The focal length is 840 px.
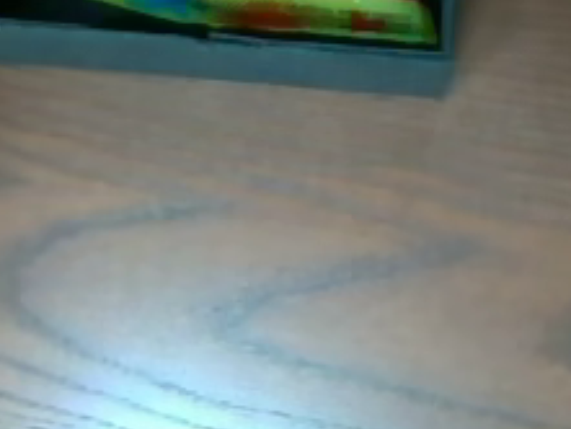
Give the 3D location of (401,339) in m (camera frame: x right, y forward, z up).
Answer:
(0.048, 0.340, -0.051)

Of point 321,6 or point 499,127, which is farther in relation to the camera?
point 499,127

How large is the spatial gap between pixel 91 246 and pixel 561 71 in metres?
0.207

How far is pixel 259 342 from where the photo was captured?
348 millimetres

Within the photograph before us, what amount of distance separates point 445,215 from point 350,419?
0.091 meters

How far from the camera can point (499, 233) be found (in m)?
0.335

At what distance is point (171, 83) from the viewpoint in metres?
0.354

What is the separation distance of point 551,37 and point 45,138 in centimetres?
21.5

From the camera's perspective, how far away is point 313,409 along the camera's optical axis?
1.129 ft

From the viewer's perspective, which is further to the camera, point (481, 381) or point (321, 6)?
point (481, 381)

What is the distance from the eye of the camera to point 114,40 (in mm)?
298

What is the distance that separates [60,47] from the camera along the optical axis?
325 mm

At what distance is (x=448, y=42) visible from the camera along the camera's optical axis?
27.6 cm

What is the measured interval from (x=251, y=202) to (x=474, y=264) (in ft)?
0.309

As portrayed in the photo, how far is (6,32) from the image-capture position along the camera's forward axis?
0.298m

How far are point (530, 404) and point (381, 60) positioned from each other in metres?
0.151

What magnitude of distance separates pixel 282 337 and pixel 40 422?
0.108m

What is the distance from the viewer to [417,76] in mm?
315

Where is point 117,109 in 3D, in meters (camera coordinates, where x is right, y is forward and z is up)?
(-0.070, 0.357, 0.044)

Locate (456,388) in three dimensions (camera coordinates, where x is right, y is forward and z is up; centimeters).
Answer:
(6.9, 33.7, -7.0)
